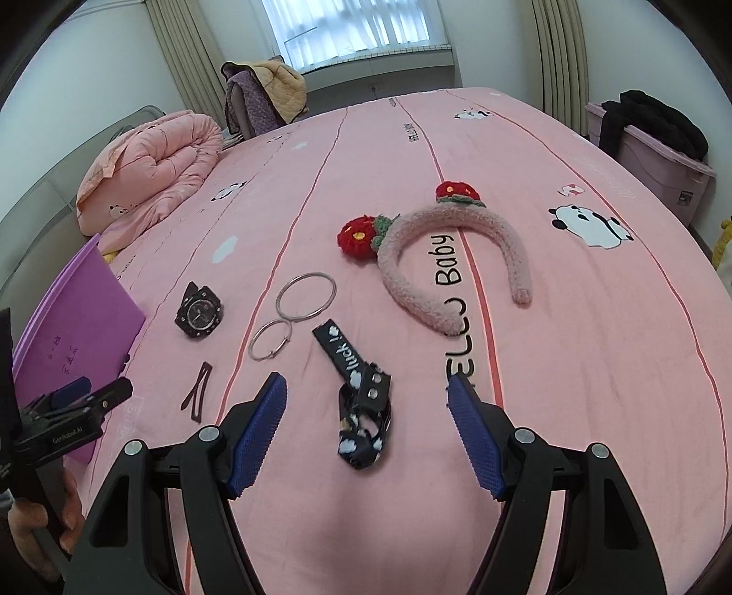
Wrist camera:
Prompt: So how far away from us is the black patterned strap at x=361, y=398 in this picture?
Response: 19.9 cm.

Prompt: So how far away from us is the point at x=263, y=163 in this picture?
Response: 81.3 cm.

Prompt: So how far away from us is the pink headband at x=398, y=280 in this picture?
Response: 25.4 cm.

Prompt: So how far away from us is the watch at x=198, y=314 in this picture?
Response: 30.8 cm.

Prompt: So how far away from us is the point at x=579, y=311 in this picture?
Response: 20.3 cm.

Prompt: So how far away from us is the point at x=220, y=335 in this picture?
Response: 31.0 cm.

